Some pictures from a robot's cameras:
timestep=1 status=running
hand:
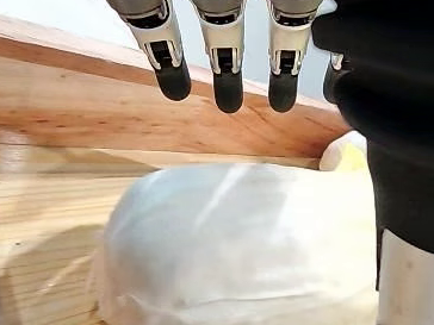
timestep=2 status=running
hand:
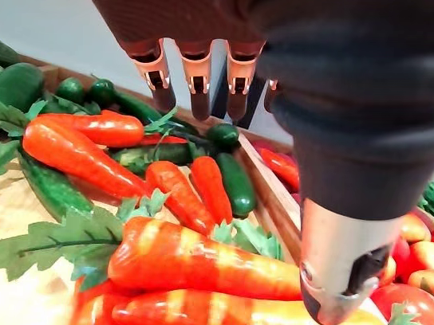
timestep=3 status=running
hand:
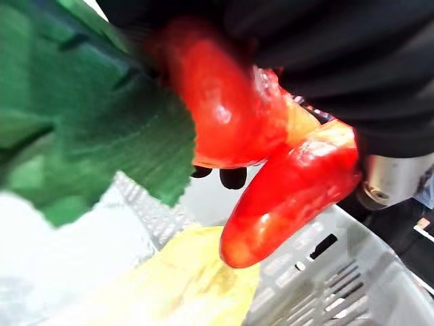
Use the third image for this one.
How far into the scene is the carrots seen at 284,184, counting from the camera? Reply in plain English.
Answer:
The z-distance from the camera to the carrots seen at 284,184 is 11.0 centimetres.
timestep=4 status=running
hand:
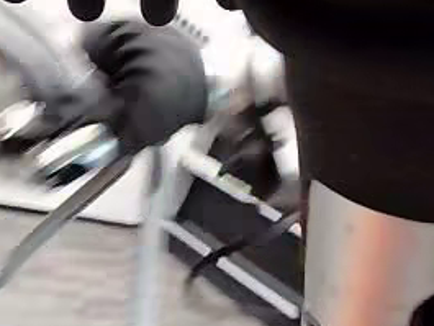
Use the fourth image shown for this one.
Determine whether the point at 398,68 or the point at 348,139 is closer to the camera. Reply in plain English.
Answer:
Depth-wise, of the point at 398,68 and the point at 348,139, the nearer is the point at 398,68.
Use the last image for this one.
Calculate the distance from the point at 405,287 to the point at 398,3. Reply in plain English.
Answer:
Measured in 3D, the distance from the point at 405,287 to the point at 398,3 is 7.4 centimetres.
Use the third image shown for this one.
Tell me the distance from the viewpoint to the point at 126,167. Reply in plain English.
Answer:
Measured from the camera, the point at 126,167 is 8.3 centimetres away.
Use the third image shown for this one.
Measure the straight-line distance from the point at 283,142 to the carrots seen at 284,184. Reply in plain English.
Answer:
The 3D distance between the point at 283,142 and the carrots seen at 284,184 comes to 2.5 centimetres.
